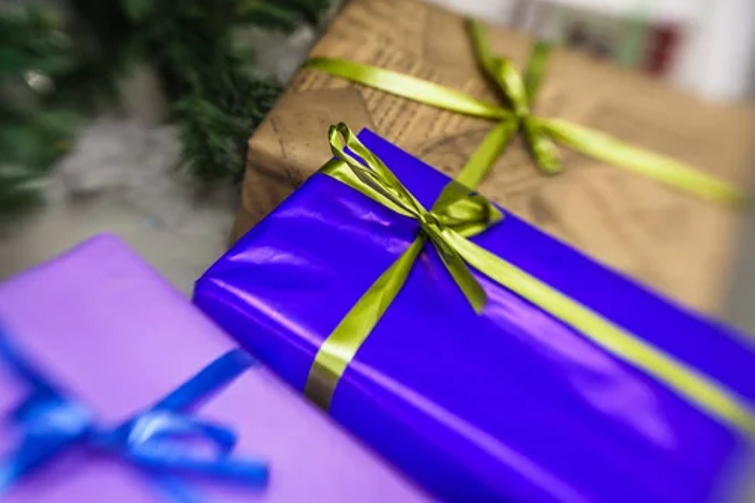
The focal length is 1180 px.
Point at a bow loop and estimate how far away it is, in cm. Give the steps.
Pixel: (372, 172)
Edges: (329, 128), (418, 219)
Apparent size = √((418 - 329)² + (219 - 128)²) = 127 px
Physical size ≈ 6.3 cm
Distance = focal length × physical size / apparent size = 1180 × 6.3 / 127 = 58.5 cm
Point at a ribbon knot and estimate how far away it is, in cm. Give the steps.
Pixel: (517, 100)
Edges: (473, 21), (550, 173)
Apparent size = √((550 - 473)² + (173 - 21)²) = 170 px
Physical size ≈ 9.6 cm
Distance = focal length × physical size / apparent size = 1180 × 9.6 / 170 = 66.6 cm
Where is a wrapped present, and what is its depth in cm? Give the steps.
Pixel: (516, 179)
Edges: (299, 76), (737, 216)
Apparent size = √((737 - 299)² + (216 - 76)²) = 460 px
Physical size ≈ 25.3 cm
Distance = focal length × physical size / apparent size = 1180 × 25.3 / 460 = 64.9 cm
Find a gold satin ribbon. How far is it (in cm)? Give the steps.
Pixel: (526, 119)
Edges: (312, 59), (743, 195)
Apparent size = √((743 - 312)² + (195 - 59)²) = 452 px
Physical size ≈ 25.1 cm
Distance = focal length × physical size / apparent size = 1180 × 25.1 / 452 = 65.5 cm
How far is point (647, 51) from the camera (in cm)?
78.6
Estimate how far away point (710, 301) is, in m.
0.602
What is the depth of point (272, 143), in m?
0.614
